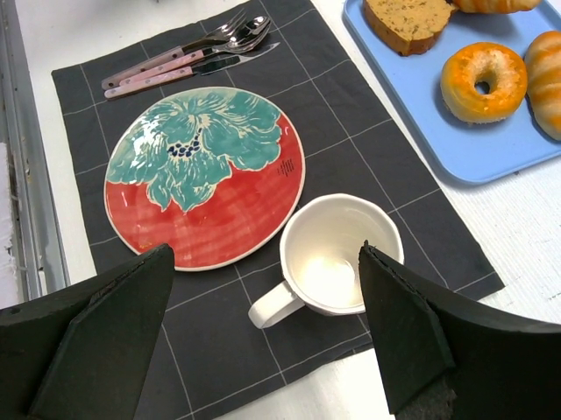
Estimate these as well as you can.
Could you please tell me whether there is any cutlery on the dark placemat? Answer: Yes, there is some cutlery lying on the dark placemat.
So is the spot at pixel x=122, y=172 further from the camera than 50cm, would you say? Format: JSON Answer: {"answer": false}
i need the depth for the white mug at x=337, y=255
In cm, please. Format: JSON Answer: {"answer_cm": 31.8}
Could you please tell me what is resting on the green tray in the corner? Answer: The tray is actually blue, and it holds several bread-like baked goods.
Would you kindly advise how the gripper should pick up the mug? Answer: Grip the rim or handle gently.
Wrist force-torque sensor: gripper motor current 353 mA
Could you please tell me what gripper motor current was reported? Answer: The reported gripper motor current was 353 mA.
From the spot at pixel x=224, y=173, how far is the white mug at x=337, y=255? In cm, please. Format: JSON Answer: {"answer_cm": 15.5}
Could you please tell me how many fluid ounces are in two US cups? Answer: 16 US fluid ounces.
